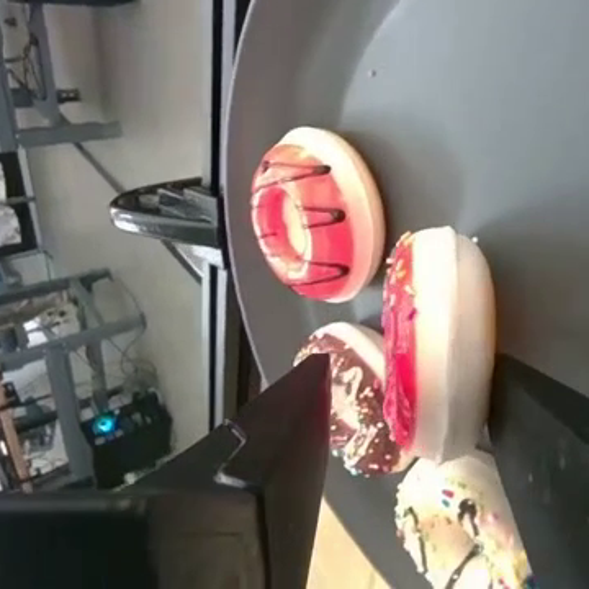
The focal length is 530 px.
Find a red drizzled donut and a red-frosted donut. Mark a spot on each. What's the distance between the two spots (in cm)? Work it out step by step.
Red drizzled donut: at (318, 213), depth ≈ 13.8 cm
Red-frosted donut: at (436, 336), depth ≈ 10.1 cm
Difference across the image ≈ 3.8 cm
Depth difference = 13.8 - 10.1 = 3.7 cm
Total distance = √(difference across the image² + depth difference²) = √(3.8² + 3.7²) = 5.3 cm
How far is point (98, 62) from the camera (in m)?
2.681
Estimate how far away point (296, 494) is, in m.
0.074
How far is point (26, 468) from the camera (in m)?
3.316
